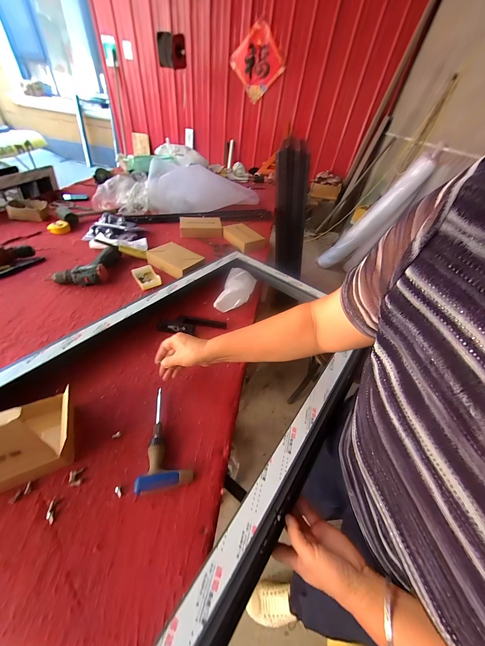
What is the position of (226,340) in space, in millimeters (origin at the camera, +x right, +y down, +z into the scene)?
(-30, 33, 425)

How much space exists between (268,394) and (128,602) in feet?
3.705

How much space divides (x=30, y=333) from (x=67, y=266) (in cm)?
34.1

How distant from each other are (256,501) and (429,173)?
2822 millimetres

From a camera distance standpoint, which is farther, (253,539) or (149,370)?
(149,370)

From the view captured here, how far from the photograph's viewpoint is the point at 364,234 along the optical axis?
235.6cm

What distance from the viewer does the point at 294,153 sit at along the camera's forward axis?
1.240 meters

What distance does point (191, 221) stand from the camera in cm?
107.3

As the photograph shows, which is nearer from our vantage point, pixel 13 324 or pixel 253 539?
pixel 253 539

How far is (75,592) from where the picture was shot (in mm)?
295

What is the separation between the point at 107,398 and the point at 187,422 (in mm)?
178

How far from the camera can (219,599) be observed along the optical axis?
0.872ft

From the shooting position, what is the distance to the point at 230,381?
511mm

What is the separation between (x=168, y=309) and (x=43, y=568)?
1.639ft

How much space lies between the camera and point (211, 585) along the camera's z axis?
0.893 feet

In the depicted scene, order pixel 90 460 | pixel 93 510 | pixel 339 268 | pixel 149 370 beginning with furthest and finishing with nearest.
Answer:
pixel 339 268 > pixel 149 370 > pixel 90 460 > pixel 93 510

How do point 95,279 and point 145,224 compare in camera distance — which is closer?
point 95,279

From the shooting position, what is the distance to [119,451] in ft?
1.349

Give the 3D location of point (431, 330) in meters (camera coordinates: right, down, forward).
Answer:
(0.150, 0.006, 0.181)

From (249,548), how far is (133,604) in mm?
163

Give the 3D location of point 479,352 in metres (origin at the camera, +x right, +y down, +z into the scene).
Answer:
(0.161, 0.020, 0.155)

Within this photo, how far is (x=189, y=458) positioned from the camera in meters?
0.413

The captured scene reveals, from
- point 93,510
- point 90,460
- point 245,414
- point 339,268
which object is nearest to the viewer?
point 93,510
